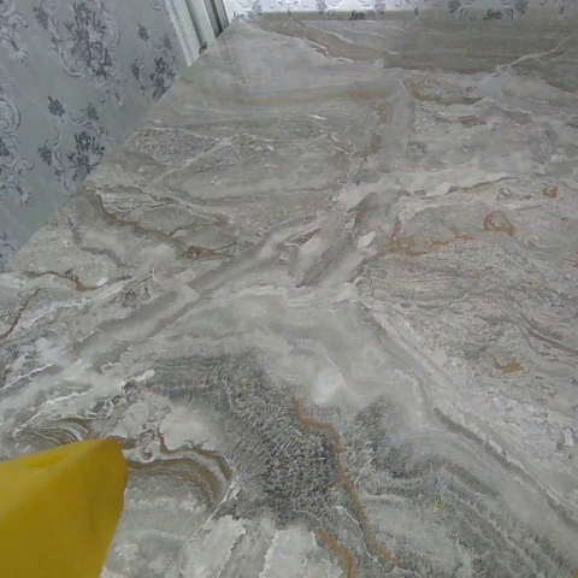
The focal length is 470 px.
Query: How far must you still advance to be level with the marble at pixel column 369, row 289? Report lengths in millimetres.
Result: 112mm.
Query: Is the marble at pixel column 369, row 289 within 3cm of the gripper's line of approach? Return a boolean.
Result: True
